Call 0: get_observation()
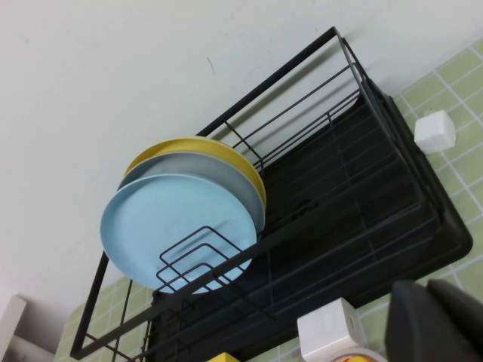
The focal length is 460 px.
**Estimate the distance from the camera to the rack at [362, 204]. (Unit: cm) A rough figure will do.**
55

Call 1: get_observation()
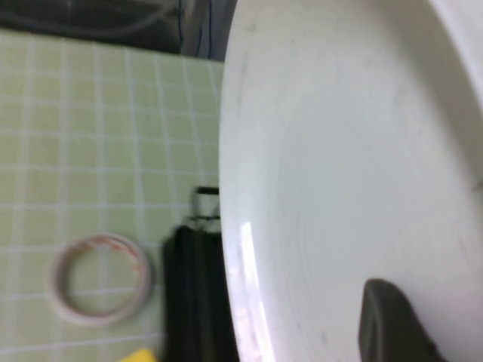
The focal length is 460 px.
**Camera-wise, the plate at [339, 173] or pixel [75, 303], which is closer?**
plate at [339, 173]

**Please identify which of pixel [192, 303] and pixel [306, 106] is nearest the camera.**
pixel [306, 106]

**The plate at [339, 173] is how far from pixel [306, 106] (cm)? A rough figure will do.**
3

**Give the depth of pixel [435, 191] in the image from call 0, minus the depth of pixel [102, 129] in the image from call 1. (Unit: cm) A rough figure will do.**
-8

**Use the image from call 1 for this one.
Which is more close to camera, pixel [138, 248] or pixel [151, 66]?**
pixel [138, 248]

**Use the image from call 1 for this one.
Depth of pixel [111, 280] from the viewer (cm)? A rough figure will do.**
47

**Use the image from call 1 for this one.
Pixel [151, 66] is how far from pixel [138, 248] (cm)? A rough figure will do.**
27

